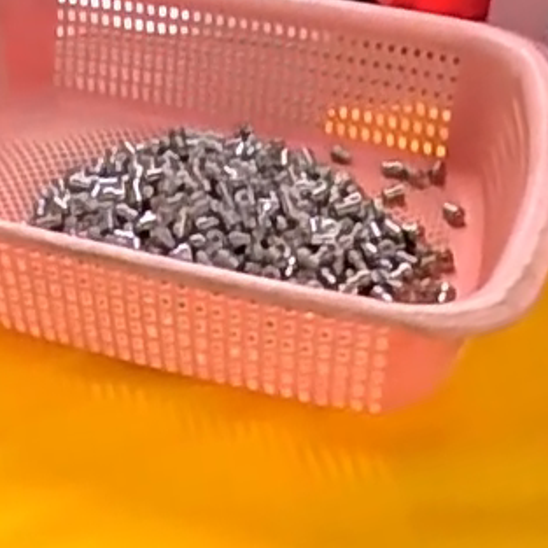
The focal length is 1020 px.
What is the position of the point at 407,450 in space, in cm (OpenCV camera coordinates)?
(4.6, 6.2, 37.9)

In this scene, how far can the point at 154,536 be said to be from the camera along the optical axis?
344mm

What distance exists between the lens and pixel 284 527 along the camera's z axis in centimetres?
34.6

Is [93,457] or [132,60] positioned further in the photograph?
[132,60]

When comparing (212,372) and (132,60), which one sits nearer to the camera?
(212,372)

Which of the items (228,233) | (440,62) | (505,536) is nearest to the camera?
(505,536)

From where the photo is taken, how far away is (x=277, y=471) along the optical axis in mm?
362

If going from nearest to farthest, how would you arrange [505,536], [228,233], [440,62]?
[505,536]
[228,233]
[440,62]

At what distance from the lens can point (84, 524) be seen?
0.346 metres

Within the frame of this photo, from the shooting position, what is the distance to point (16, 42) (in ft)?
1.685

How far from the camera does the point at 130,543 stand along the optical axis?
0.341 metres

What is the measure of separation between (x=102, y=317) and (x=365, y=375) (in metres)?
0.094

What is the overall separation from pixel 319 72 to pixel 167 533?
25.0 centimetres

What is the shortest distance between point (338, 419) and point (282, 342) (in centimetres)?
4.6

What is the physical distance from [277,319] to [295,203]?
110mm

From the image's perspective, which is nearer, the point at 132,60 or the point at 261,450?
the point at 261,450

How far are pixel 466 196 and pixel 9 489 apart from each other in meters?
0.244

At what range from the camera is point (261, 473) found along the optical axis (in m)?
0.362

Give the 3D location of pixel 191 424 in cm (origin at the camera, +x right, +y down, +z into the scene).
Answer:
(-3.0, 5.4, 37.4)

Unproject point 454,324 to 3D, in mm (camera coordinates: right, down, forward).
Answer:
(53, 15, 315)

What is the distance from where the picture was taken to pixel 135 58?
1.714 ft

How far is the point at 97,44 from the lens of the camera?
1.708 feet

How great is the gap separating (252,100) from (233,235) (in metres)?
0.118
